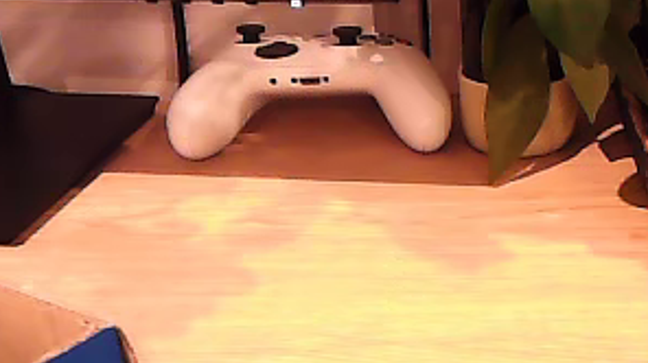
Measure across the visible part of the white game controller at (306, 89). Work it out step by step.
Physical size ≈ 14.9 cm
Edge pixels: (177, 93), (442, 85)
Size in pixels = √((442 - 177)² + (93 - 85)²) = 265 px
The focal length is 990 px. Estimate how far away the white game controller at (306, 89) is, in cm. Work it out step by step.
Distance from the camera = focal length · physical size / size in pixels = 990 · 14.9 / 265 = 55.7 cm
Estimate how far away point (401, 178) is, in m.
0.53
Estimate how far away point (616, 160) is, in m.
0.55
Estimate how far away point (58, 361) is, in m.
0.21
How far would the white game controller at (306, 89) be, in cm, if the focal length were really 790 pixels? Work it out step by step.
Distance from the camera = focal length · physical size / size in pixels = 790 · 14.9 / 265 = 44.4 cm
